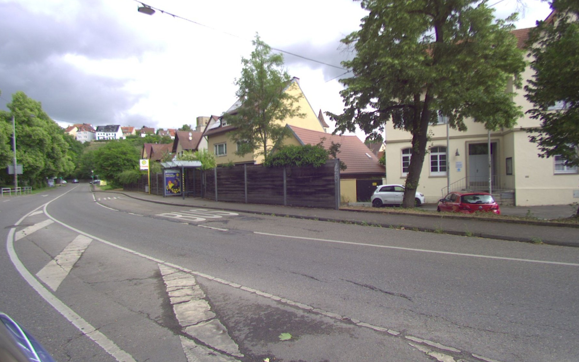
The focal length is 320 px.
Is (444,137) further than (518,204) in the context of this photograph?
Yes

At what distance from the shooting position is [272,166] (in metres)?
16.0

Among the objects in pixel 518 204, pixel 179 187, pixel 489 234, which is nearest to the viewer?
pixel 489 234

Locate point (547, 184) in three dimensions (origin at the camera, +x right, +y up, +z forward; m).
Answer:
(15.26, -0.20, 19.43)

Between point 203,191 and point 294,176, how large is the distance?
34.7 ft

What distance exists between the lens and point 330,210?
13.4 m

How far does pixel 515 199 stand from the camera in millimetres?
20093

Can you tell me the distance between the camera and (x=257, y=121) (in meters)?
16.5

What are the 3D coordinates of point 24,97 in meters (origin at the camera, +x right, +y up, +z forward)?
(-41.72, 12.71, 49.53)

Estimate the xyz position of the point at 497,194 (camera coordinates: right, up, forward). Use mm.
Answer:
(12964, -846, 20441)

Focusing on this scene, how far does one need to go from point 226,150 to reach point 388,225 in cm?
2864

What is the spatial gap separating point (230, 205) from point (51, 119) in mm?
62827

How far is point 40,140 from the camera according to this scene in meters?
49.3

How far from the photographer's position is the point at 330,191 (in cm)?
1356

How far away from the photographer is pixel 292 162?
14.7m

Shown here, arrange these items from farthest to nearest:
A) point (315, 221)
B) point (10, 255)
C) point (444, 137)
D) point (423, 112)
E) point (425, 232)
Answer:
1. point (444, 137)
2. point (423, 112)
3. point (315, 221)
4. point (425, 232)
5. point (10, 255)

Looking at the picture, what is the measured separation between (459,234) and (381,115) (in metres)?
7.95

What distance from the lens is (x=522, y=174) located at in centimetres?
1989

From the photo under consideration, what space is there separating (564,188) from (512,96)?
1048cm

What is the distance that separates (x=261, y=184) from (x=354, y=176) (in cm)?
1528

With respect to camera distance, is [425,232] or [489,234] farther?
[425,232]

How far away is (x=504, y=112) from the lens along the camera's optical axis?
13.1 metres

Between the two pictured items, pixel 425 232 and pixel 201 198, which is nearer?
pixel 425 232
